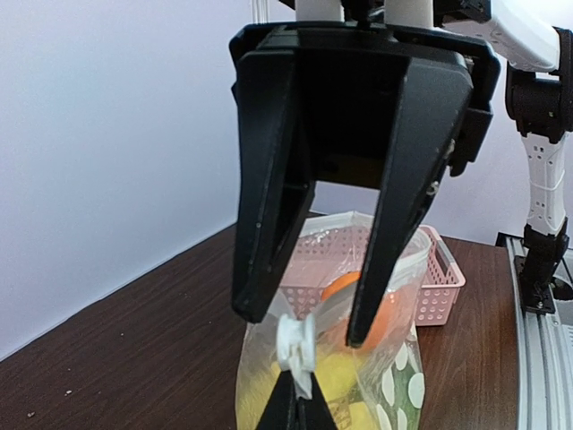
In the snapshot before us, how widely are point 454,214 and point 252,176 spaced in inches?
30.32

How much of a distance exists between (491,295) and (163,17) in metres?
0.893

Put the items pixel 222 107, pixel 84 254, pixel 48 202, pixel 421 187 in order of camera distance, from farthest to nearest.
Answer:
pixel 222 107, pixel 84 254, pixel 48 202, pixel 421 187

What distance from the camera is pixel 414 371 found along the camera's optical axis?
203 mm

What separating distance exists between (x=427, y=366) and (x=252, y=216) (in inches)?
14.99

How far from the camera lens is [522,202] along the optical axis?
61.8 cm

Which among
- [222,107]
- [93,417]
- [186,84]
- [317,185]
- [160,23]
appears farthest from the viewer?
[317,185]

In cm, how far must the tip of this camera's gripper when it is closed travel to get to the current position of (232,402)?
28.7

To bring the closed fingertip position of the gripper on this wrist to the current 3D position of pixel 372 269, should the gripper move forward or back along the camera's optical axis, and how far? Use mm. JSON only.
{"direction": "back", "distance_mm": 25}

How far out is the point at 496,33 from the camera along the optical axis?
18.0 cm

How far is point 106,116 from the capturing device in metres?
0.485

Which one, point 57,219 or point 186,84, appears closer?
point 57,219

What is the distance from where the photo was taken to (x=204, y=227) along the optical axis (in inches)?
30.21

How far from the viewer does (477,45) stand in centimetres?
7.8

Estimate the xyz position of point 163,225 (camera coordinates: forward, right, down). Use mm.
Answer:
(654, -303, 3)

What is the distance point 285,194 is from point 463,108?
6.9 centimetres

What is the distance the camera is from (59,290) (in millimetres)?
446

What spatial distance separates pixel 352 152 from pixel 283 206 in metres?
0.036

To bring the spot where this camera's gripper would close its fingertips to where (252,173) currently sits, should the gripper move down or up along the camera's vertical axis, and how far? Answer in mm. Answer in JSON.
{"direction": "up", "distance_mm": 66}

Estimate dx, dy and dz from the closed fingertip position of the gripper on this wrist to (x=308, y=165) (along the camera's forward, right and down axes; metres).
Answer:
(0.020, 0.004, -0.075)

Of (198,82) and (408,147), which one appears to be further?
(198,82)

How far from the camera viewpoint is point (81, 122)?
0.445m

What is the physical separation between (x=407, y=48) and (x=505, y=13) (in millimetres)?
203

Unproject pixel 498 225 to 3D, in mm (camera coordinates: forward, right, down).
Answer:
(670, 539, 3)

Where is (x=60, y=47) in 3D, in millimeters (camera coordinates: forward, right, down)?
(365, -423, -320)

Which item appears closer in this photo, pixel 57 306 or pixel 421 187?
pixel 421 187

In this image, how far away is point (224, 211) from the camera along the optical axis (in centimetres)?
82.2
